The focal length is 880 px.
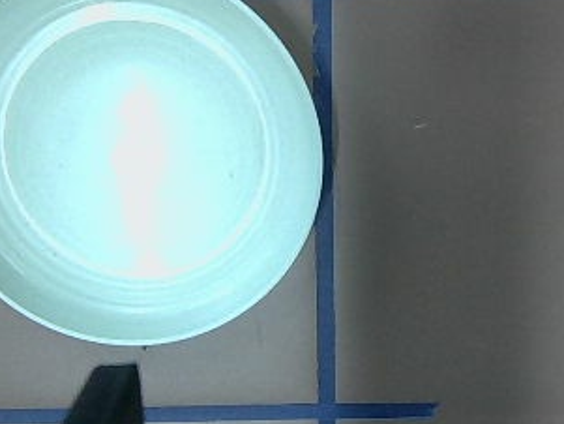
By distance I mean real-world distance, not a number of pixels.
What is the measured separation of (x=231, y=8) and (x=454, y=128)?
0.428 ft

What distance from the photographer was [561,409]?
1.622 feet

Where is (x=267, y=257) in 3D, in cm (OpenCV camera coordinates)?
(-0.8, 2.4, 46.1)

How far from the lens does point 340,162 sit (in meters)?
0.460

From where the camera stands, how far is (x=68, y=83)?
0.451 meters

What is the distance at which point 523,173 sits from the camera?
0.457m

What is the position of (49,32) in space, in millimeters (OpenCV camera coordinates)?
(-115, -89, 441)

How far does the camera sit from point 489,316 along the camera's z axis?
0.480 metres

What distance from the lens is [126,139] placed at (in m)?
0.458

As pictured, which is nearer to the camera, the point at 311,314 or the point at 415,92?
the point at 415,92

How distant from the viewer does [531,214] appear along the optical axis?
463 millimetres

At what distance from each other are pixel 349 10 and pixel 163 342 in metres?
0.197

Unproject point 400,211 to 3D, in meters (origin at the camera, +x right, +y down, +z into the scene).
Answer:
(0.063, -0.001, 0.466)

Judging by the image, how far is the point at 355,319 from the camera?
48.5 centimetres

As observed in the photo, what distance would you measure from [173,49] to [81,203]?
0.095 meters

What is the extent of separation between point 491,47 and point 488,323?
15.2 centimetres

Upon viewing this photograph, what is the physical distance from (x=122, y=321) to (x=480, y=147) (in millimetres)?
210

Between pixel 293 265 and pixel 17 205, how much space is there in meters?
0.148

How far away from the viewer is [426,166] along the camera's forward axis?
45.8 cm
